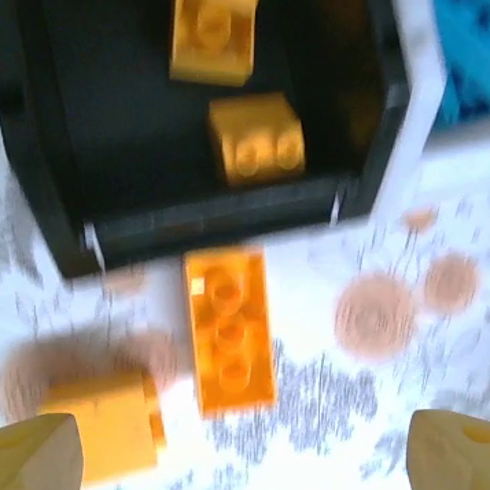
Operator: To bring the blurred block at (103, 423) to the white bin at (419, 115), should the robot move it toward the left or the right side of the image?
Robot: right
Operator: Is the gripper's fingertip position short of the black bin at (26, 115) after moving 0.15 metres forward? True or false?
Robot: false
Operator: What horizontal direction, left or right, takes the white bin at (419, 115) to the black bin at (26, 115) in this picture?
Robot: left
